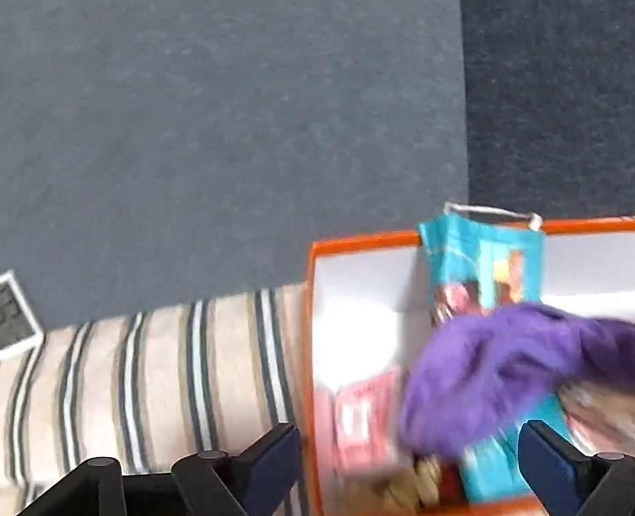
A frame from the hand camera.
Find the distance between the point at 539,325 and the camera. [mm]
Roughly 250 millimeters.

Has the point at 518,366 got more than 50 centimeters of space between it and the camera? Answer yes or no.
no

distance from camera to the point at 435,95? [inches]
Roughly 14.2 inches.

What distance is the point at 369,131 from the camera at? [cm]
Looks like 37.3 centimeters.

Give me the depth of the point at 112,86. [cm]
I'd say 34.5 centimeters.

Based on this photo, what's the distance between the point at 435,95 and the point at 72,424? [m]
Straight line: 0.379 meters.

